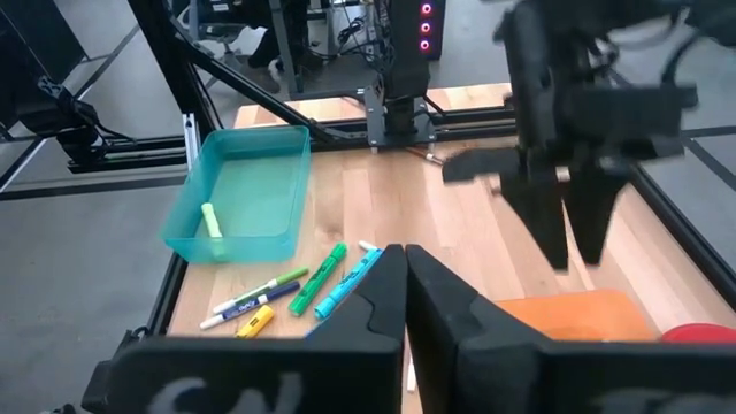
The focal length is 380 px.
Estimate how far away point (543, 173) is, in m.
0.268
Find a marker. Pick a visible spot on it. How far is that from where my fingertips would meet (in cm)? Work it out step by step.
Where the fingertips would meet: pixel (406, 270), depth ≈ 10.9 cm
Marker: pixel (297, 306), depth ≈ 48.1 cm
Forward = object depth − fingertip depth = 48.1 − 10.9 = 37.2 cm
Right of the fingertips ≈ -10.4 cm
Down from the fingertips ≈ 11.0 cm
Distance = √(forward² + right² + down²) = √(37.2² + (-10.4)² + 11.0²) = 40.2 cm
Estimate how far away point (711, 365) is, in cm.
3.4
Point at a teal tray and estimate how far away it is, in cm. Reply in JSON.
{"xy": [248, 174], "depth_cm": 69.1}
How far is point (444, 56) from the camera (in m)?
2.639
